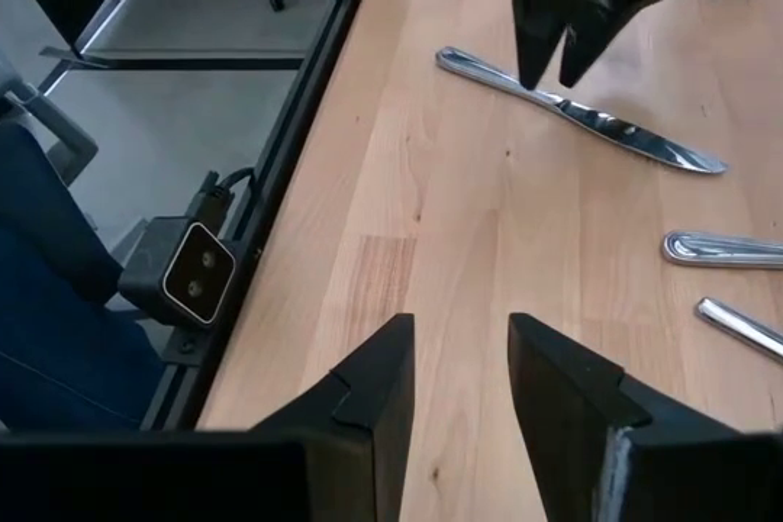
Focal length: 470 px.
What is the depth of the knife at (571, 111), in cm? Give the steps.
Real size ≈ 21.6 cm
Endpoints: (436, 54), (719, 173)
Apparent size = √((719 - 436)² + (173 - 54)²) = 307 px
Depth = focal length · real size / apparent size = 470 · 21.6 / 307 = 33.1 cm
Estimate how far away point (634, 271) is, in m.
0.255
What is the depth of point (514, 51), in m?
0.364
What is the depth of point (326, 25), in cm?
40.4
